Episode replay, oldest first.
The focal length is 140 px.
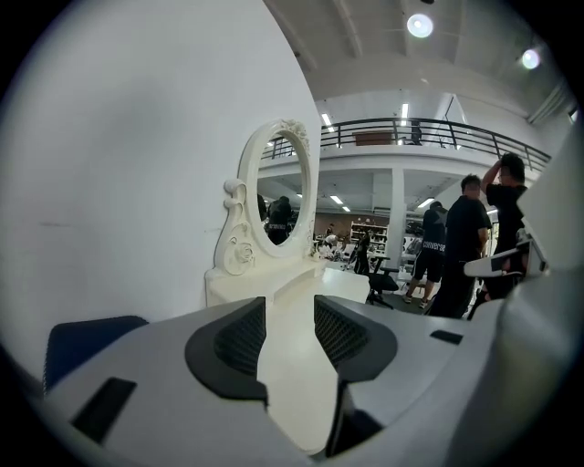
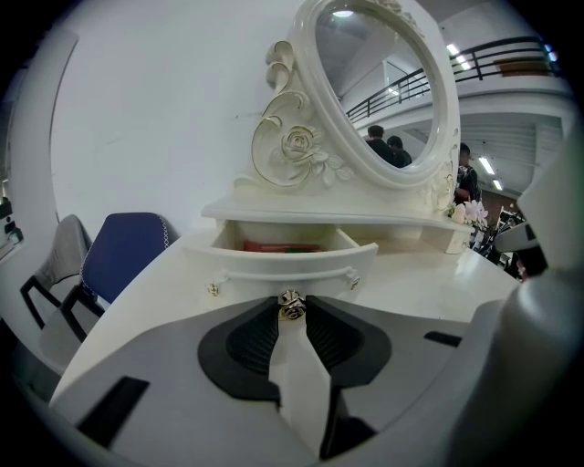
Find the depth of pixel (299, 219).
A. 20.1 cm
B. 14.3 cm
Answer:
B
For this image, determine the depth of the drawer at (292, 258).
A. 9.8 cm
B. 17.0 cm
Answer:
A
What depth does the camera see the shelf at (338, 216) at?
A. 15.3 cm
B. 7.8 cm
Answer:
A
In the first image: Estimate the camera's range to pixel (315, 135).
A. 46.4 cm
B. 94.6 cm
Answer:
B
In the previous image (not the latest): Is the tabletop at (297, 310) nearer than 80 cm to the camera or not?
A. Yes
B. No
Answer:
A
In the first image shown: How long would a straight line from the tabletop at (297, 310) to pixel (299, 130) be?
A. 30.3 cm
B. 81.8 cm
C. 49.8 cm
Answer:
B
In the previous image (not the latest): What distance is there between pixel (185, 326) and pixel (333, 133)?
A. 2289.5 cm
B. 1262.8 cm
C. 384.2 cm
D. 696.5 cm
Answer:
C
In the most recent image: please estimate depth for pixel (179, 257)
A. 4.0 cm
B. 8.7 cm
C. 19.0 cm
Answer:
C
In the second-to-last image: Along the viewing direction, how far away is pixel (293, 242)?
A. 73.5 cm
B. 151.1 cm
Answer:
A
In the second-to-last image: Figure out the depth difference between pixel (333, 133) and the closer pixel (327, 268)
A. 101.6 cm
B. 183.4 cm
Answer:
B
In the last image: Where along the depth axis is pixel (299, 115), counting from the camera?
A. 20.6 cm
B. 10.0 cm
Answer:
A
